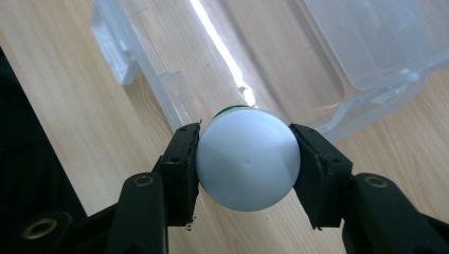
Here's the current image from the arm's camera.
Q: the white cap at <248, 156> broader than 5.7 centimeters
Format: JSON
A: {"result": false}
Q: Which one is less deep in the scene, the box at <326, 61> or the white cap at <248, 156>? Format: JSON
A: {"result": "white cap"}
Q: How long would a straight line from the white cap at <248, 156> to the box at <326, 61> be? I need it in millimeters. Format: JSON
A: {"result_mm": 230}
